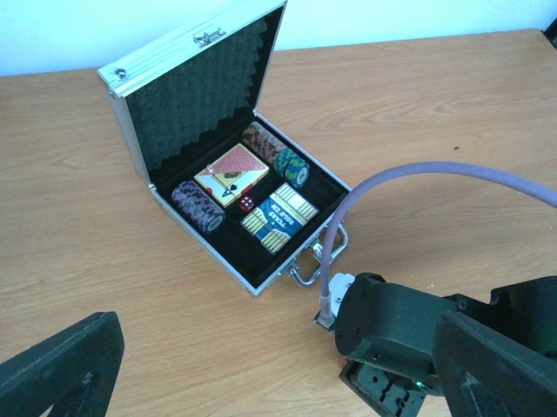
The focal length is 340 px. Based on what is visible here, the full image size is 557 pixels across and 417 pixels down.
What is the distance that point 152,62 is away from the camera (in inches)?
11.64

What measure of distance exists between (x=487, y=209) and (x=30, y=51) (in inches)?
31.13

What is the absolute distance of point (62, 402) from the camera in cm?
7.8

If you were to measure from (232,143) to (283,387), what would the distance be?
34.0 cm

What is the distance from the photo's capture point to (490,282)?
479mm

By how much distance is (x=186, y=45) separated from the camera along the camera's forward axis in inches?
12.11

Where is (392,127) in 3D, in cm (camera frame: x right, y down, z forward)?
(20.5, -14.6, 59.6)

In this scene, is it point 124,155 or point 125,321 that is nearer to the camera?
point 125,321

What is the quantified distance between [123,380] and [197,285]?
135mm

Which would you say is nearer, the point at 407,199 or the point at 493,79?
the point at 407,199

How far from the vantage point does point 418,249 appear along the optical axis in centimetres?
49.3

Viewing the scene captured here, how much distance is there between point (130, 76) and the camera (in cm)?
28.6

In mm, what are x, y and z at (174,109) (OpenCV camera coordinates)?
(-114, -115, 384)

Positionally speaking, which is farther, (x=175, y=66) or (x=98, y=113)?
(x=98, y=113)

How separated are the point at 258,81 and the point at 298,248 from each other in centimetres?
23.5

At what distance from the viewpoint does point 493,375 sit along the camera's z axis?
70 mm

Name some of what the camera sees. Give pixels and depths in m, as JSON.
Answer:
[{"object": "open case", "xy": [173, 104], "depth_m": 0.375}, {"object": "silver aluminium case", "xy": [205, 95], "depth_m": 0.414}]

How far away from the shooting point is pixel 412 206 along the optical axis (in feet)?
1.724
